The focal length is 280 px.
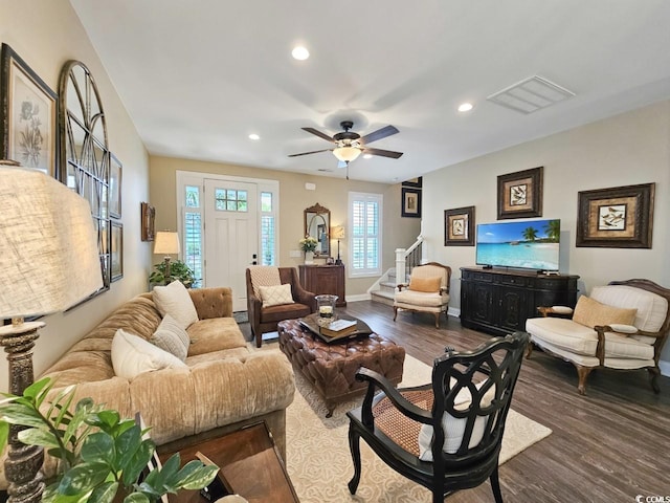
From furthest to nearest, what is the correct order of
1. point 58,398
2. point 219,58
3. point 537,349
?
point 537,349
point 219,58
point 58,398

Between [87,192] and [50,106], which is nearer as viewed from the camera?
[50,106]

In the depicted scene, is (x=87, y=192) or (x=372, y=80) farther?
(x=372, y=80)

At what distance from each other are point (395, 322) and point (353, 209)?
9.24 ft

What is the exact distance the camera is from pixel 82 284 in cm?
67

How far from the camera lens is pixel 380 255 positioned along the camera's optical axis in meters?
6.68

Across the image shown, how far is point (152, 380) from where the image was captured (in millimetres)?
1033

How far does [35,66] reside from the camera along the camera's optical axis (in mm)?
1280

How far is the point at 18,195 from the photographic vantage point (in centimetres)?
54

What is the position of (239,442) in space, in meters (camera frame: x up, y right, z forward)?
(-0.73, -0.37, 1.05)

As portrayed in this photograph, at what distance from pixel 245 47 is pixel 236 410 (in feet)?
7.70

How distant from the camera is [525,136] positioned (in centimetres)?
373

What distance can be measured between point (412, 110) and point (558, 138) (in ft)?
7.14

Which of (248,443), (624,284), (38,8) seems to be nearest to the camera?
(248,443)

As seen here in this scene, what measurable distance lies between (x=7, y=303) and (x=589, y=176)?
4.74m

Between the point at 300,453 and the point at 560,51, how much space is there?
3.39 m

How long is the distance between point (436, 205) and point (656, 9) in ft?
12.4

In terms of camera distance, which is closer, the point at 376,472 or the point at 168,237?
the point at 376,472

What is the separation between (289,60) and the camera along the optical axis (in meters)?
2.16

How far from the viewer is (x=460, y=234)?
4883 millimetres

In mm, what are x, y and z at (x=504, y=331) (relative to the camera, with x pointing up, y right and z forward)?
(-1085, 2291, 3738)

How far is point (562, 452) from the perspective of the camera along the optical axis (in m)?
1.81

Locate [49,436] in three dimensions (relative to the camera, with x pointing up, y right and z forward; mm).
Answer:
(-356, -550, 532)
